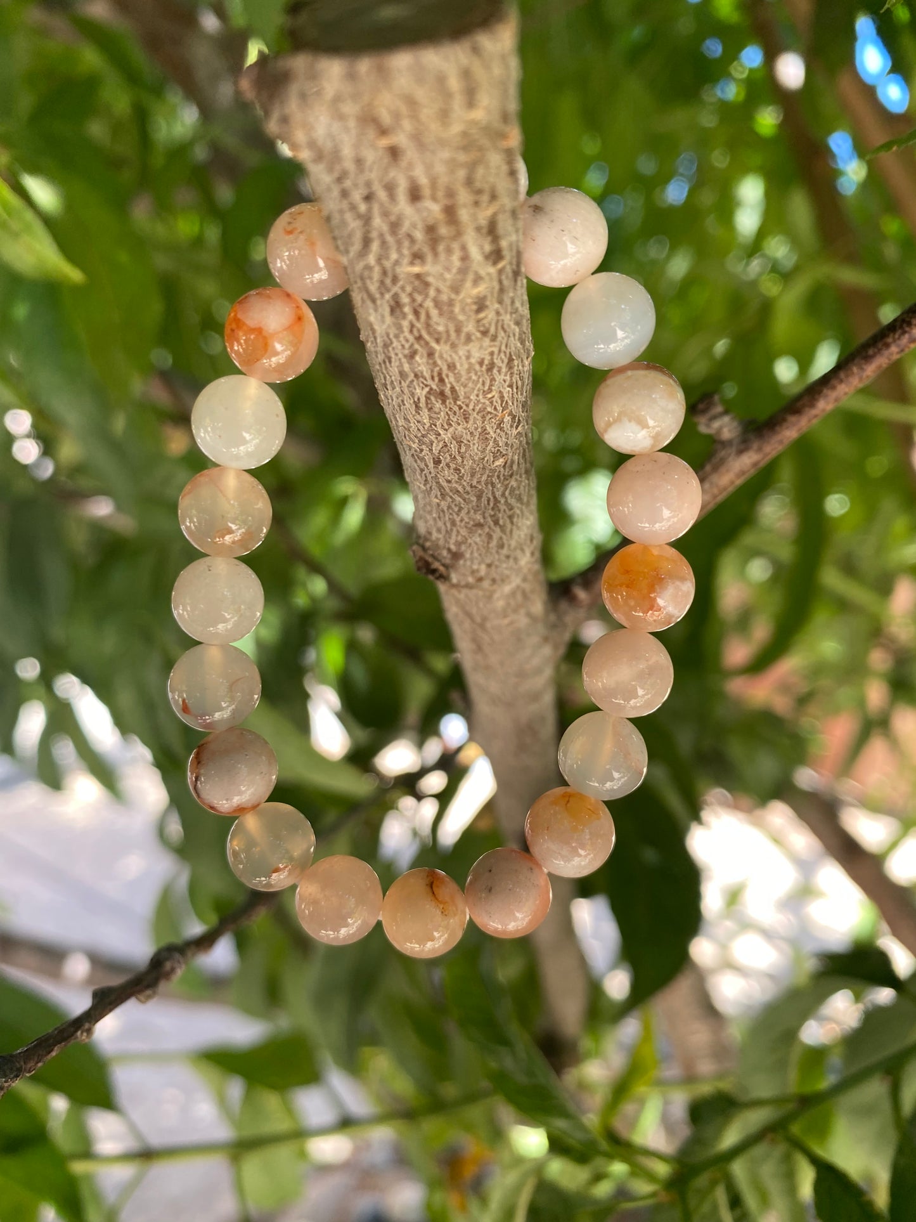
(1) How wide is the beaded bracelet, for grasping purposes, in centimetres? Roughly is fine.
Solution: 5 centimetres
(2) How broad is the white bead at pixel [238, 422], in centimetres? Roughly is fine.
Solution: 1 centimetre
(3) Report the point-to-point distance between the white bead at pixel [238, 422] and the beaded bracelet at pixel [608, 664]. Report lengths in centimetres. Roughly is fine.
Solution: 5 centimetres
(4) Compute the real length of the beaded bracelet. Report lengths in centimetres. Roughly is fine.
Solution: 8 centimetres
